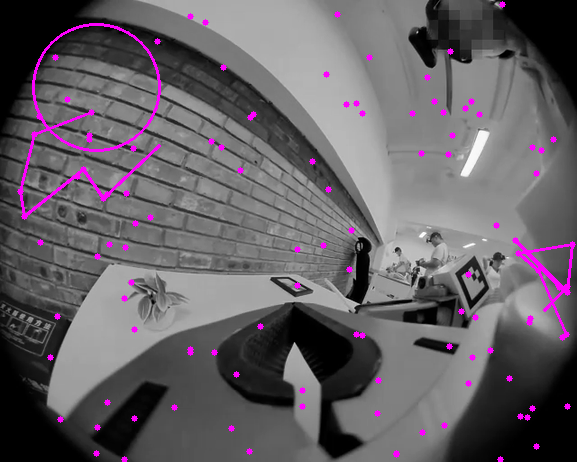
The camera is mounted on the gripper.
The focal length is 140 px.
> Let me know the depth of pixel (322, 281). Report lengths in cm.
Seen from the camera, pixel (322, 281) lies at a depth of 107.1 cm.
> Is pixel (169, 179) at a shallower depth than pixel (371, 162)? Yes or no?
Yes.
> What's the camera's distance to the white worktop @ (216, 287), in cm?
In this image, the depth of the white worktop @ (216, 287) is roughly 35.7 cm.
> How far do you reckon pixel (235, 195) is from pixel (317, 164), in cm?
distance from pixel (235, 195) to pixel (317, 164) is roughly 53.8 cm
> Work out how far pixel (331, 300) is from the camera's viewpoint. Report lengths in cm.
The z-distance from the camera to pixel (331, 300) is 49.4 cm.
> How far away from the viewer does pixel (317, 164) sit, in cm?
The estimated depth of pixel (317, 164) from the camera is 74.7 cm.
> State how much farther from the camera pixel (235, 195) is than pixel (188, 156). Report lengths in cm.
The front-to-back separation from pixel (188, 156) back to pixel (235, 195) is 13.7 cm.
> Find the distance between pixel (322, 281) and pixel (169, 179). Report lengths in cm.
From pixel (322, 281) to pixel (169, 179) it is 113.9 cm.
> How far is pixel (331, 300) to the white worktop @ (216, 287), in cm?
As the crow flies, pixel (331, 300) to the white worktop @ (216, 287) is 41.8 cm.
